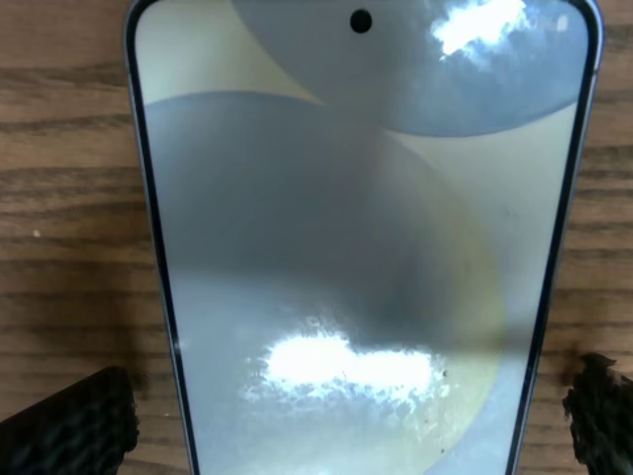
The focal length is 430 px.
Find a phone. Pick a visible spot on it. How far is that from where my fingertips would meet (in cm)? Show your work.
Where the fingertips would meet: at (335, 390), depth ≈ 9.5 cm
Phone: at (360, 126), depth ≈ 7.5 cm
Ahead = object depth - fingertip depth = 7.5 - 9.5 = -2.0 cm
Right of the fingertips ≈ 0.5 cm
Down from the fingertips ≈ -5.3 cm
Total distance = √(ahead² + right² + down²) = √((-2.0)² + 0.5² + (-5.3)²) = 5.7 cm
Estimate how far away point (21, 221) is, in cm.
8.6
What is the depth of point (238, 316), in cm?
8.8
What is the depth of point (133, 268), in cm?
8.9
